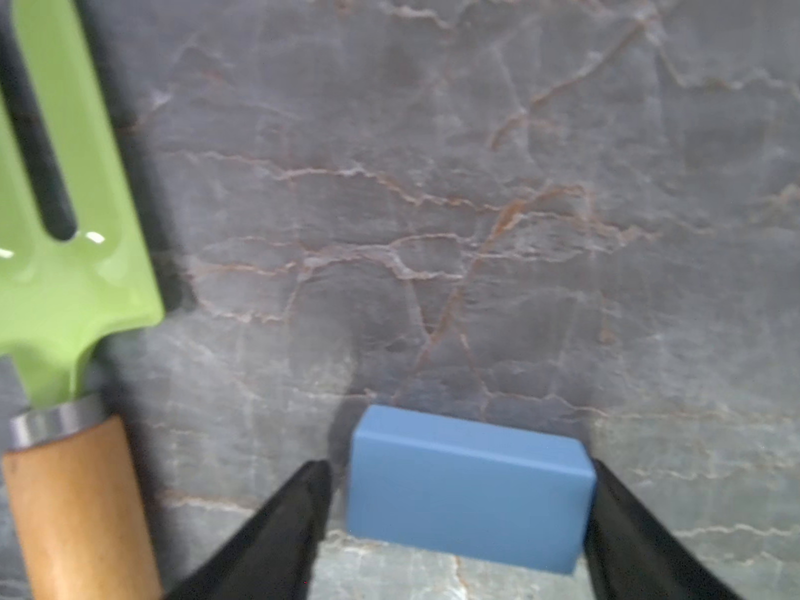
### The length of the light blue block seen at (478, 490) is what? I need it in cm. Return JSON.
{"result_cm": 5.9}

### Please report the distance between the lens and the wooden handle seen at (71, 480). I need it in cm. Return JSON.
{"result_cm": 8.2}

